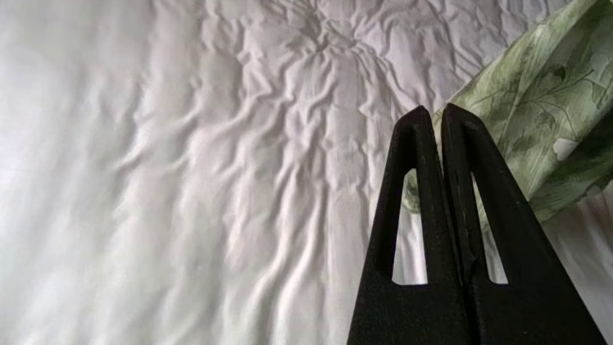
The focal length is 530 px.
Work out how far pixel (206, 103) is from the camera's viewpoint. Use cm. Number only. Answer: 75.1
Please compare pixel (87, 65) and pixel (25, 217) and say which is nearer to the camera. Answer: pixel (25, 217)
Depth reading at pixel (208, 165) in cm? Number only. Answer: 71.0
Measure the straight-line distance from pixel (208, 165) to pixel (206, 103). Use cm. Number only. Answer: 9.6
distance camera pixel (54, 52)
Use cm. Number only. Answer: 72.4
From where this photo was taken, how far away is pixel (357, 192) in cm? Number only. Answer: 75.2
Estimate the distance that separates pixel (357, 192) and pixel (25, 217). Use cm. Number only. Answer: 39.7
